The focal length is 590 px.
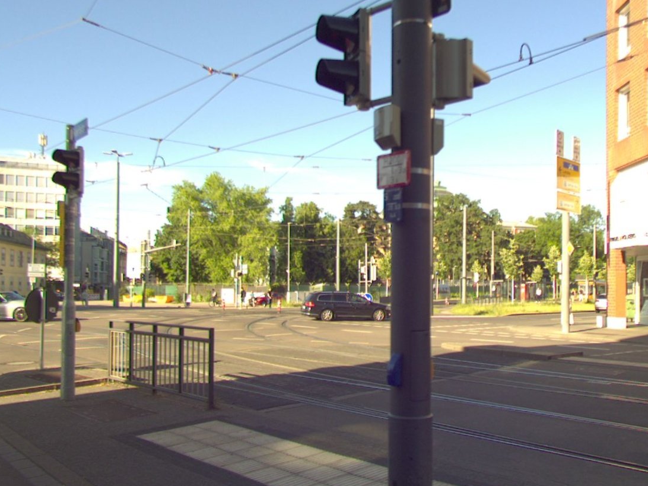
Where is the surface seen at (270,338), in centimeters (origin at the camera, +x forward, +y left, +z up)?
(1876, 164, -293)

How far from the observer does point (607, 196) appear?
25677 millimetres

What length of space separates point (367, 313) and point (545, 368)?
18.6 m

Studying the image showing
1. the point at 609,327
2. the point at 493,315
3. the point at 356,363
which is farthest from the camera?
the point at 493,315

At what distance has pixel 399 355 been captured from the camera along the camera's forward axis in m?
13.4

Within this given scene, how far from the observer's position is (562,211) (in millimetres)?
21286

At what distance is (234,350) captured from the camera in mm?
14829

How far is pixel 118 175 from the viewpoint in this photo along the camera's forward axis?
193ft

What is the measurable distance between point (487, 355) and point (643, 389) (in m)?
4.53

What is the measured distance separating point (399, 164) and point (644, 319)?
27401 mm

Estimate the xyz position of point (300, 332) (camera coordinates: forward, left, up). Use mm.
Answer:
(21507, 809, -3155)

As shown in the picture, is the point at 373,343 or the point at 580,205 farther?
the point at 580,205

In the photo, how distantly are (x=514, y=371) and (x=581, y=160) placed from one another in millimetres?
14587

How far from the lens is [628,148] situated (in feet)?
74.6

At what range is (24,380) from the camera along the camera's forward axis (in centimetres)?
940

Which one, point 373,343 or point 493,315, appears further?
point 493,315

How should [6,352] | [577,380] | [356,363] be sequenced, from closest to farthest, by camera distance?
1. [577,380]
2. [356,363]
3. [6,352]

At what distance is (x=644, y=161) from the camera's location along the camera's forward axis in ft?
72.1

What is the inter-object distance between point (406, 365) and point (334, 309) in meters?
17.5

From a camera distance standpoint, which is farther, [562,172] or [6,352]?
[562,172]

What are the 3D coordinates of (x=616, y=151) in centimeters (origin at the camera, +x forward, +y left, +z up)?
(2354, -1209, 371)

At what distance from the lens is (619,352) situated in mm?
14915

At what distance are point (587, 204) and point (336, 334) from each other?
34.9ft
